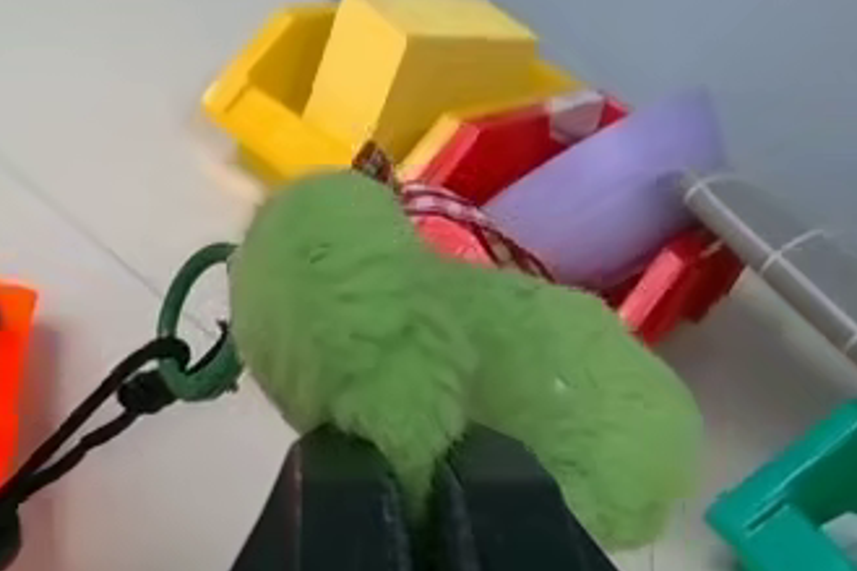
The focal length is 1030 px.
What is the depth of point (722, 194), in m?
0.390
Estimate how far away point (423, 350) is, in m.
0.094
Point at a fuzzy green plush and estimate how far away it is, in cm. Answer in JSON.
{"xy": [389, 340], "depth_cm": 9.4}
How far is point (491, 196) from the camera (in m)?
0.484
